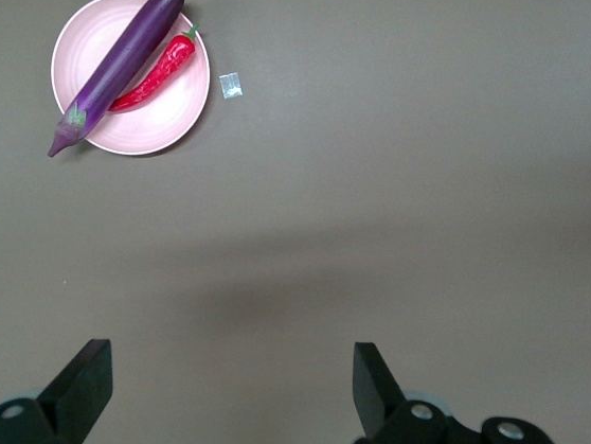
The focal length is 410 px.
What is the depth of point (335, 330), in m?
0.565
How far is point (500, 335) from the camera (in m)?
0.564
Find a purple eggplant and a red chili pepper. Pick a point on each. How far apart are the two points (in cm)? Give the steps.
Purple eggplant: at (155, 19), depth ≈ 47.6 cm
Red chili pepper: at (178, 52), depth ≈ 49.7 cm
Gap in the image plane ≈ 3.9 cm
Depth gap = 49.7 − 47.6 = 2.1 cm
Total distance = √(gap in the image plane² + depth gap²) = √(3.9² + 2.1²) = 4.4 cm
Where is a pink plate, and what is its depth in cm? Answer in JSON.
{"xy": [145, 130], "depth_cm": 53.0}
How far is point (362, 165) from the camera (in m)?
0.541
